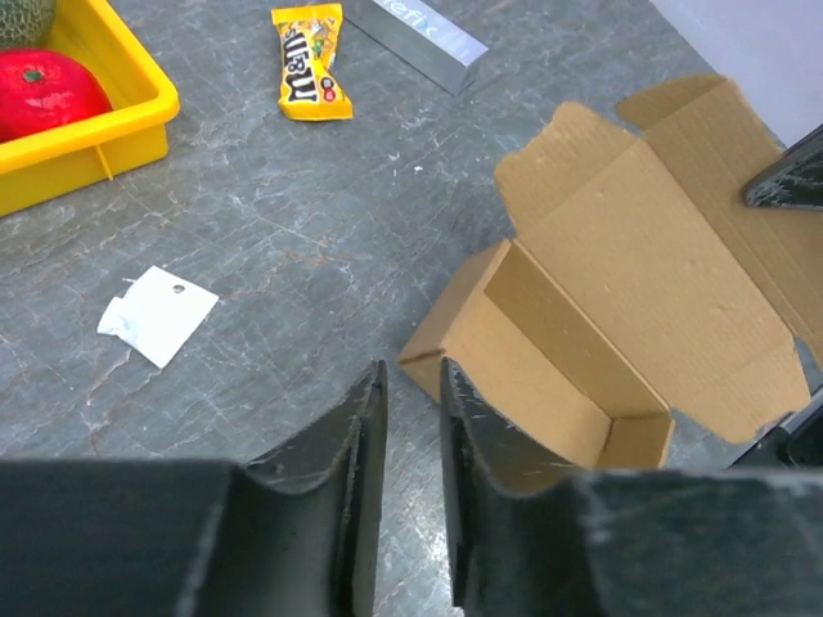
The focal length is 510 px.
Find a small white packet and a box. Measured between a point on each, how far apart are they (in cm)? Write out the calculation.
Small white packet: at (163, 307), depth ≈ 33.9 cm
Box: at (644, 295), depth ≈ 32.4 cm
Offset across the image ≈ 31.8 cm
Depth offset = 33.9 - 32.4 = 1.5 cm
Straight-line distance = sqrt(offset across the image^2 + depth offset^2) = sqrt(31.8^2 + 1.5^2) = 31.8 cm
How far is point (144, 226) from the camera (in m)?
0.365
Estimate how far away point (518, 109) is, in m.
0.531
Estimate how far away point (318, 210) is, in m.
0.411
